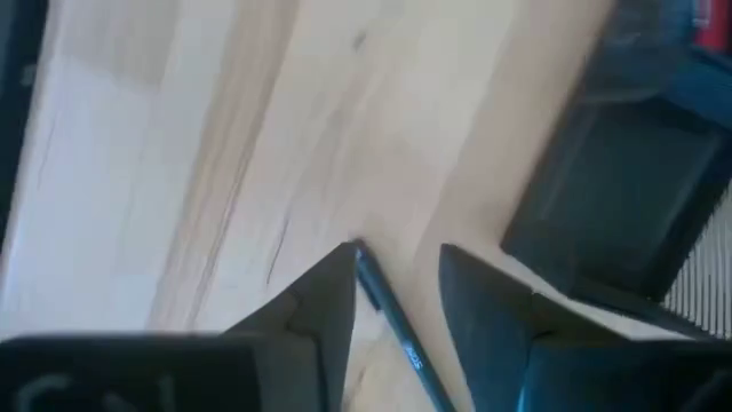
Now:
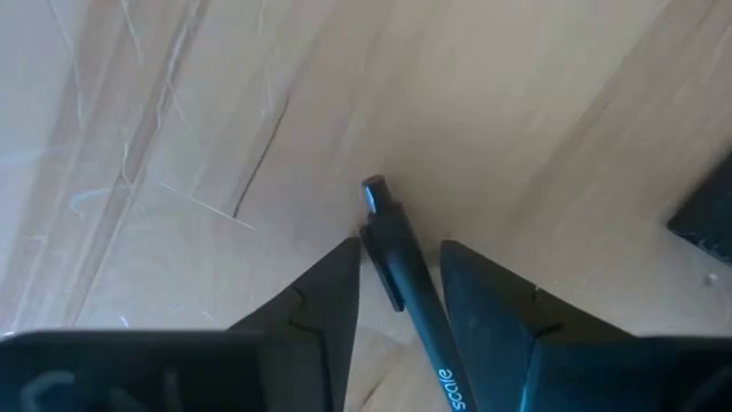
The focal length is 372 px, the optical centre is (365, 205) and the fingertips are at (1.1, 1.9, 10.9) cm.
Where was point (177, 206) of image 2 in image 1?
[235, 283]
